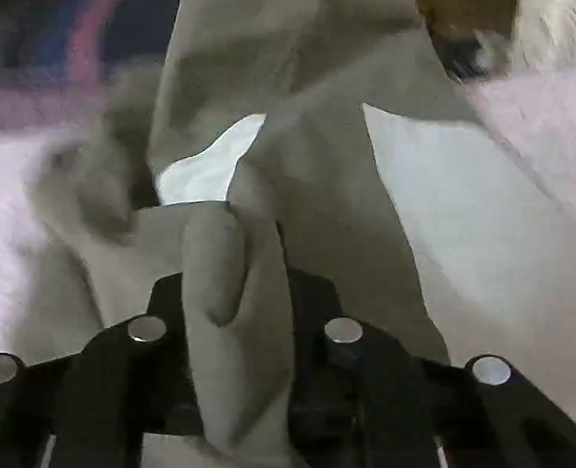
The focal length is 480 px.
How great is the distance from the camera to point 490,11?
1.633 meters

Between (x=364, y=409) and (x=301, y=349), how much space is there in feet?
0.066

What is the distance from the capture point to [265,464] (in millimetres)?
76

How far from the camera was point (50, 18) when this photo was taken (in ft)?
3.890

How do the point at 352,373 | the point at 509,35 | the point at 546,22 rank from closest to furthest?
the point at 352,373 → the point at 546,22 → the point at 509,35

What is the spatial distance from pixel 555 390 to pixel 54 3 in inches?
63.33

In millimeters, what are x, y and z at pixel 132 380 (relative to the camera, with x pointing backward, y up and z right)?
(-71, -24, -23)

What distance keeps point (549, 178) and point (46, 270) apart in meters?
0.386

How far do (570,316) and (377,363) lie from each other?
0.225 meters

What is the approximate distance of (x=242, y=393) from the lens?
0.240 feet

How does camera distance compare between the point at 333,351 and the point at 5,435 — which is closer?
the point at 5,435

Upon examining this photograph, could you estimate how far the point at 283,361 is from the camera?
80 millimetres

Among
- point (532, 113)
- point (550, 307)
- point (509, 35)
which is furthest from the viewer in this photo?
point (509, 35)

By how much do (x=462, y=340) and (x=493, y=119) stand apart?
0.251m

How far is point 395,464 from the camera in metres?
0.056

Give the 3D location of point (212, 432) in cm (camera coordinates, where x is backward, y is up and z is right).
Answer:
(-7.2, -3.3, -1.1)

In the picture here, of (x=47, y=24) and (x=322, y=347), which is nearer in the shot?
(x=322, y=347)

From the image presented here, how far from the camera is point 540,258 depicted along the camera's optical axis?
0.888 ft

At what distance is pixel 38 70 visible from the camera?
1.052 meters

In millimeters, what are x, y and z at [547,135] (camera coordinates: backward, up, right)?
(-389, 76, 240)

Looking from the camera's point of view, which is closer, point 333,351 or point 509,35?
point 333,351

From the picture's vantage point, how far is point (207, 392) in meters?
0.074

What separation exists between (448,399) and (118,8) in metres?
1.408
